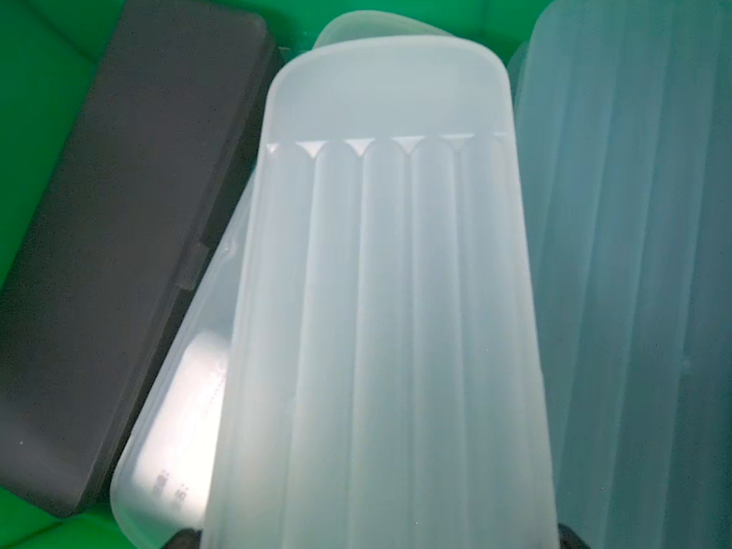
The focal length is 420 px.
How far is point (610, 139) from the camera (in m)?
0.13
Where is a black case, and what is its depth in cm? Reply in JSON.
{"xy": [159, 152], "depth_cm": 17.2}
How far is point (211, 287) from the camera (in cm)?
16.8
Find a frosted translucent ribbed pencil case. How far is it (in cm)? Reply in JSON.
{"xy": [648, 87], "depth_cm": 13.2}
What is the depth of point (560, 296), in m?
0.13
